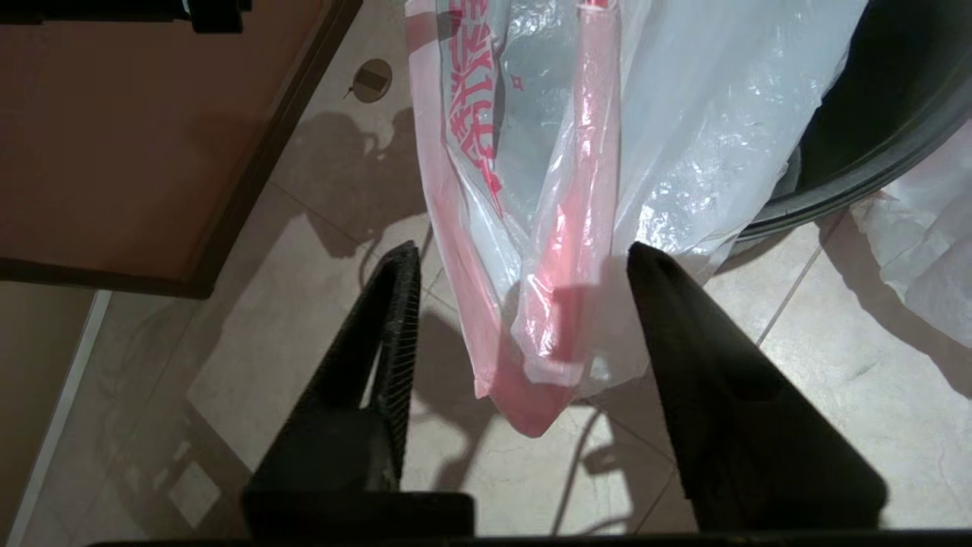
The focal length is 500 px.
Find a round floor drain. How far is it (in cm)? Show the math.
Pixel: (371, 78)
Edges: (359, 101), (384, 61)
Size in the image = √((384 - 359)² + (101 - 61)²) = 47 px
Actual size ≈ 5.7 cm
Distance = focal length × actual size / size in the image = 500 × 5.7 / 47 = 60.6 cm
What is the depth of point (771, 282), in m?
0.417
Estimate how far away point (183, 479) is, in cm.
65.2
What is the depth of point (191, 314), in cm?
69.2
